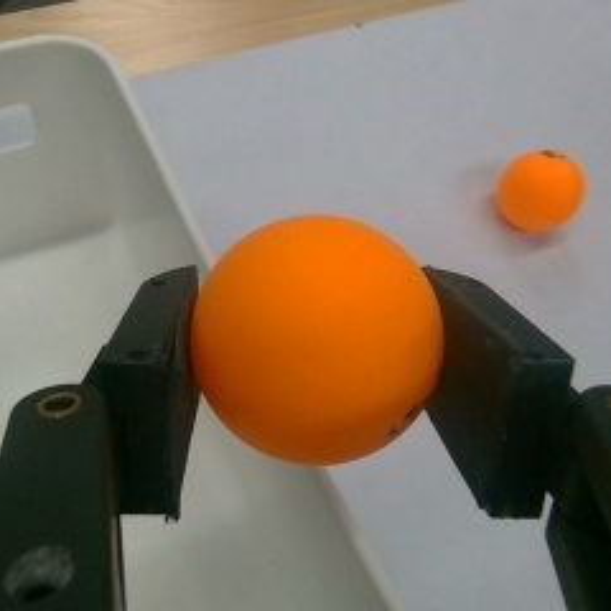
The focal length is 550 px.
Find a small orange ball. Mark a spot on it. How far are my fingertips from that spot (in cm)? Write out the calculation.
Where the fingertips would meet: at (301, 315), depth ~ 11.2 cm
Small orange ball: at (543, 184), depth ~ 26.7 cm
Ahead = object depth - fingertip depth = 26.7 - 11.2 = 15.5 cm
Right of the fingertips ~ 13.2 cm
Down from the fingertips ~ -6.1 cm
Total distance = sqrt(ahead**2 + right**2 + down**2) = sqrt(15.5**2 + 13.2**2 + (-6.1)**2) = 21.3 cm
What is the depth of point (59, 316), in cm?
24.0
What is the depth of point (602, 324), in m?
0.273
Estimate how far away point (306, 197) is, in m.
0.289
